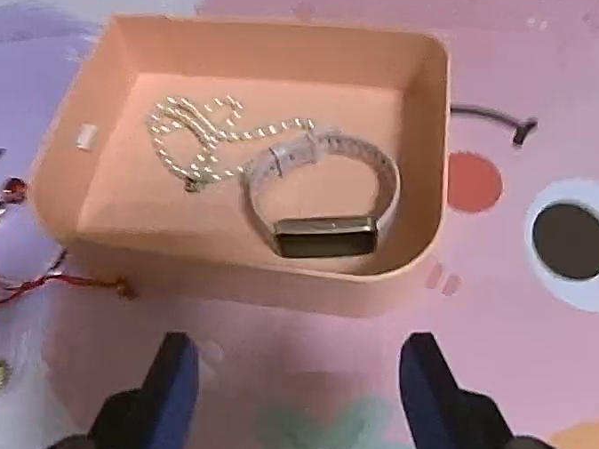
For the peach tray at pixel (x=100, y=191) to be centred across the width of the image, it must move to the right.
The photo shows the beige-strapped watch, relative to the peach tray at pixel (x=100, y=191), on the right.
